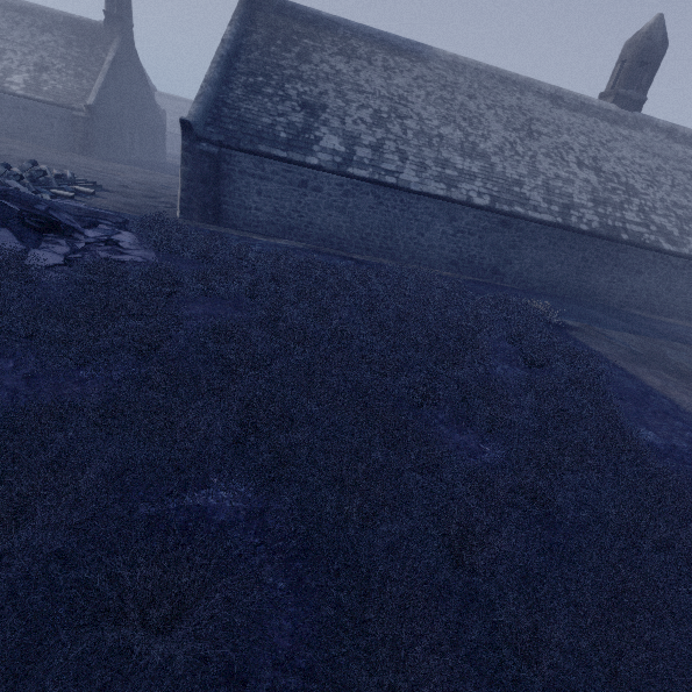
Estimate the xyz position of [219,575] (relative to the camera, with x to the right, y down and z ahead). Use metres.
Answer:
(-0.82, 1.49, 2.43)

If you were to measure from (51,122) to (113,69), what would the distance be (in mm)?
6109

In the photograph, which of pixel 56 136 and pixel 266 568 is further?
pixel 56 136

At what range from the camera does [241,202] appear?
14375 mm

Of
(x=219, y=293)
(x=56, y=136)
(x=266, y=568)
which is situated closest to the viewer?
(x=266, y=568)

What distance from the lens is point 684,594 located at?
10.2 ft

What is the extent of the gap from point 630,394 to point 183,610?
8.73 meters

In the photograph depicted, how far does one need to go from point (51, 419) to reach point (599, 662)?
4.52 m

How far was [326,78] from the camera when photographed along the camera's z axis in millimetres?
15574

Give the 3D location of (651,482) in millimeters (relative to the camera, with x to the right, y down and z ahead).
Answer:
(3457, 1539, 4119)

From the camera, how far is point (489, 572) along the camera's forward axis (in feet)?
9.37

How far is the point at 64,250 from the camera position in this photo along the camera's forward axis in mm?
7944

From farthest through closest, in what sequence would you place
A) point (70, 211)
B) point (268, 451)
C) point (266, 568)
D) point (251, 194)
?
1. point (251, 194)
2. point (70, 211)
3. point (268, 451)
4. point (266, 568)

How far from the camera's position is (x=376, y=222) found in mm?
14996

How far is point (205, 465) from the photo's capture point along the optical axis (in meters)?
3.41

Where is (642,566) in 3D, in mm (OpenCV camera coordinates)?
(2601, 1938, 3192)

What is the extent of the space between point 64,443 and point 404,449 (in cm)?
300

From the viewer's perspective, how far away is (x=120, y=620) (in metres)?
2.21

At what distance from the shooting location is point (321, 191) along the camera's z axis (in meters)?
14.4

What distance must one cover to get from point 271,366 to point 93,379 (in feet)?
6.74

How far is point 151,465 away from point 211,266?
18.4 ft

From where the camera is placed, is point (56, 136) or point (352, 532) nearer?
point (352, 532)

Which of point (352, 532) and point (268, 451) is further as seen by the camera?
point (268, 451)
